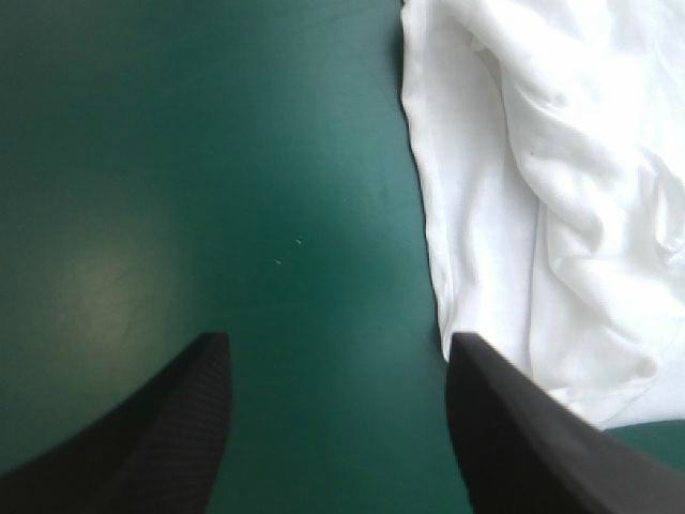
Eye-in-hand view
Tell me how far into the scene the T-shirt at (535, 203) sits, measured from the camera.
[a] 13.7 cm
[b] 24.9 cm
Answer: [b]
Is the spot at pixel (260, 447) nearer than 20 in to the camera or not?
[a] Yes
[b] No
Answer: [a]
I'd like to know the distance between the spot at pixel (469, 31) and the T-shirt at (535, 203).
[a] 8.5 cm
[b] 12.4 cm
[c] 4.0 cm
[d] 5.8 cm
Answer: [a]
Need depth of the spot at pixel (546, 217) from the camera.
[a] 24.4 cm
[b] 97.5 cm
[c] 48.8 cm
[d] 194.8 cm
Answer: [a]
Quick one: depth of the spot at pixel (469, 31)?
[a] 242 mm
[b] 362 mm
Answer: [a]
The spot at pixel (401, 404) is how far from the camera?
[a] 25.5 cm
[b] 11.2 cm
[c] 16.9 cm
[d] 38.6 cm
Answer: [a]
